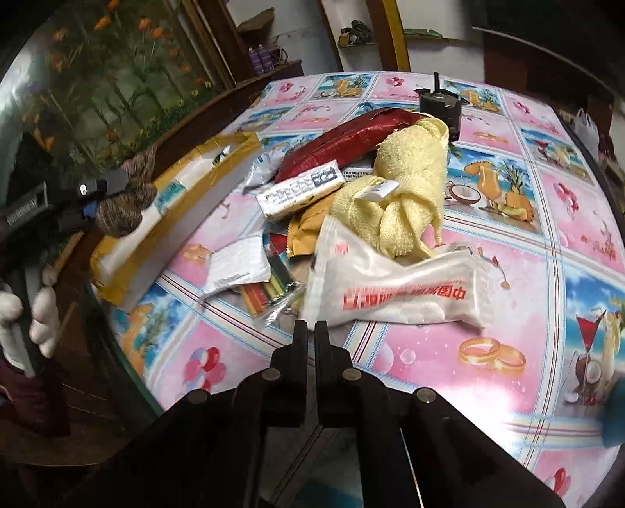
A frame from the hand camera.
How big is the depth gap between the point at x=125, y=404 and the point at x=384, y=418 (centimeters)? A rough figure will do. About 10 cm
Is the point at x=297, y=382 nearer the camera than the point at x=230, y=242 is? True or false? True
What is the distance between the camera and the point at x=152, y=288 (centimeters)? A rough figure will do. About 24 cm
